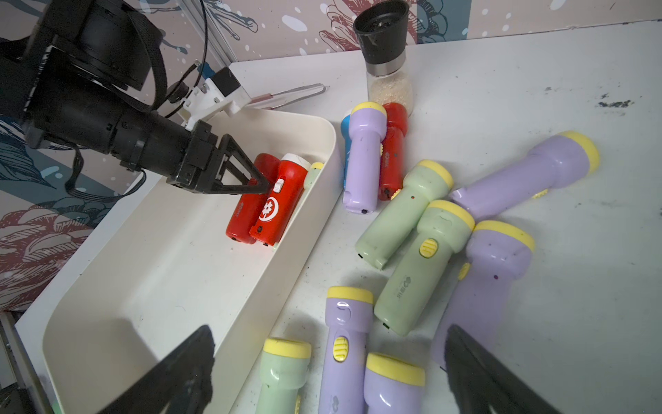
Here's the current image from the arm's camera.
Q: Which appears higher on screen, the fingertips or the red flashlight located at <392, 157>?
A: the red flashlight located at <392, 157>
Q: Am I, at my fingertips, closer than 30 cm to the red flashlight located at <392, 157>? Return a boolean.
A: true
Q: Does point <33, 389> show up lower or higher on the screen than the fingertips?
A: lower
